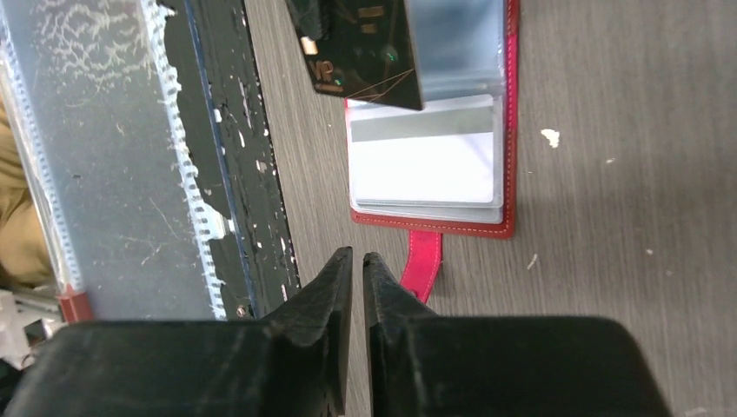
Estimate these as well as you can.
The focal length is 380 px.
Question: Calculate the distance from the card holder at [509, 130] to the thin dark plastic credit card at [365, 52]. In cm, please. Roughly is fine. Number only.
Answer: 8

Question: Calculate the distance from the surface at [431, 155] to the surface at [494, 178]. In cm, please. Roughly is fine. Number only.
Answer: 4

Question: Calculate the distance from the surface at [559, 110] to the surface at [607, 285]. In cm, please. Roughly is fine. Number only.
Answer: 9

